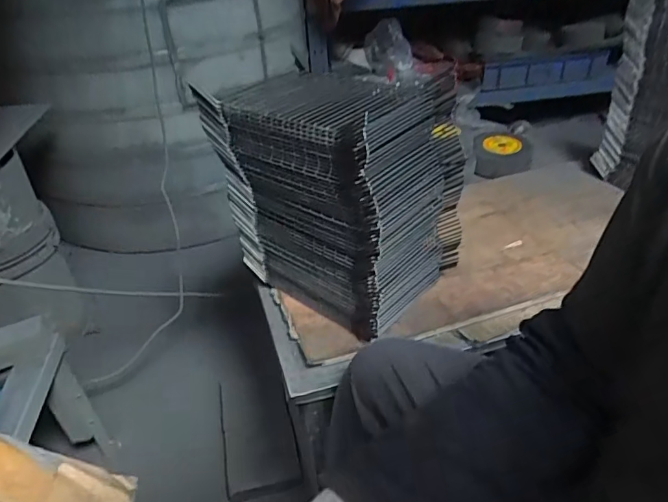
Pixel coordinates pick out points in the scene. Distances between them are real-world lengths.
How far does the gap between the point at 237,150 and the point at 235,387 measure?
2.374 feet

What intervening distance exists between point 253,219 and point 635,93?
0.84m

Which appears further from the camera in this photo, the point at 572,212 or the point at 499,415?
the point at 572,212

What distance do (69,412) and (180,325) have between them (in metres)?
0.31

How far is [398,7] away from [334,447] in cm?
214.1

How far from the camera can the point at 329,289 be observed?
716 mm

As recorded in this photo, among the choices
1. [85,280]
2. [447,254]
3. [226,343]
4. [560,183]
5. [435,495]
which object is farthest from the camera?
[85,280]

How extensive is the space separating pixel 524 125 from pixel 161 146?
175.1 centimetres

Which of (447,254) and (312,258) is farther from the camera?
(447,254)

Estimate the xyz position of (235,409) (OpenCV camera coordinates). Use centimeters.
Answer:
(-24.0, 38.4, 117.8)

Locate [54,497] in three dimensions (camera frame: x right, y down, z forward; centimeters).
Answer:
(-14.9, 13.1, 25.8)

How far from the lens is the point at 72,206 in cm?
156.3

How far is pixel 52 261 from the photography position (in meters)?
1.24

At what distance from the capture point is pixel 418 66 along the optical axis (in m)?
2.07

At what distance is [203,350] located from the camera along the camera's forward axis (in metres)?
1.23

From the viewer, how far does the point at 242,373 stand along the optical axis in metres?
1.23

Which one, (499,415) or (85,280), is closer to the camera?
(499,415)

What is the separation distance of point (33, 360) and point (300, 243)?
0.58m

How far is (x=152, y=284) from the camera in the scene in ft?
5.83

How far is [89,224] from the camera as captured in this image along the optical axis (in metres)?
1.60

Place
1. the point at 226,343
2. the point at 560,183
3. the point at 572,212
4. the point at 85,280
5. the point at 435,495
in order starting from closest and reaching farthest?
the point at 435,495 → the point at 572,212 → the point at 560,183 → the point at 226,343 → the point at 85,280

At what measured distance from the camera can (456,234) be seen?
779 mm

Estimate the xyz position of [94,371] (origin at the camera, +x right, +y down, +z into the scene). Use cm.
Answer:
(-67.8, 34.1, 137.2)
